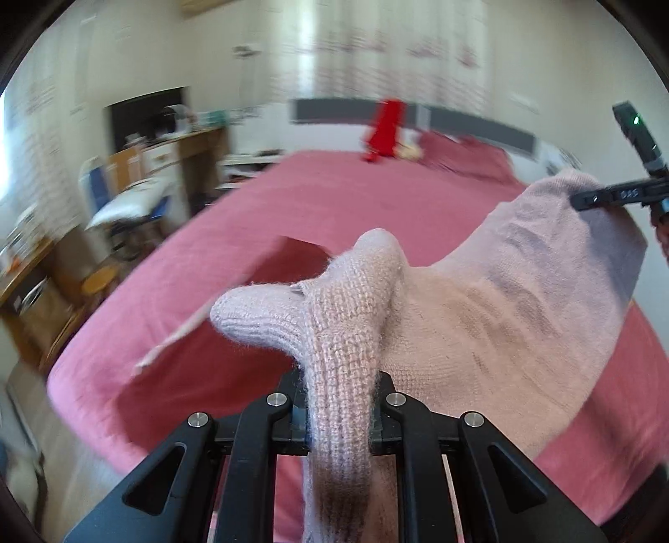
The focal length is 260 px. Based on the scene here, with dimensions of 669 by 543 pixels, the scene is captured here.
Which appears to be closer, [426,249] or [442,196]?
[426,249]

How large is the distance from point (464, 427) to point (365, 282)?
0.075 metres

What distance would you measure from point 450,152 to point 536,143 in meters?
0.871

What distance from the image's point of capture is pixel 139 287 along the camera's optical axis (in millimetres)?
520

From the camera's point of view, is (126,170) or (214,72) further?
(214,72)

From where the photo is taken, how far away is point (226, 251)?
0.634 m

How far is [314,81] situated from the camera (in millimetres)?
1616

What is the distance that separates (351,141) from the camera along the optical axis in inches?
70.87

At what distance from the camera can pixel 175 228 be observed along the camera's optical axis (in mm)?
1496

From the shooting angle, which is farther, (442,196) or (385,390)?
(442,196)

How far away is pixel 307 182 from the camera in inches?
43.21

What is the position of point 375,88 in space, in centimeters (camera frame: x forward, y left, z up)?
(155.5, -32.1, 146.4)

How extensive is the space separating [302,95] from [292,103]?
10.6cm

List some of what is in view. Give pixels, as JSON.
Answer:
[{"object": "pink knit sweater", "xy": [481, 330]}]

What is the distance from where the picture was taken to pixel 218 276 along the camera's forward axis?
21.62 inches

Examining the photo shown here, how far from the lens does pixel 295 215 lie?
0.801 meters

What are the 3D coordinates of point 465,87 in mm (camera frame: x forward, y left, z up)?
(1355, -993, 1459)

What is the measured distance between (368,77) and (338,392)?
2156 millimetres
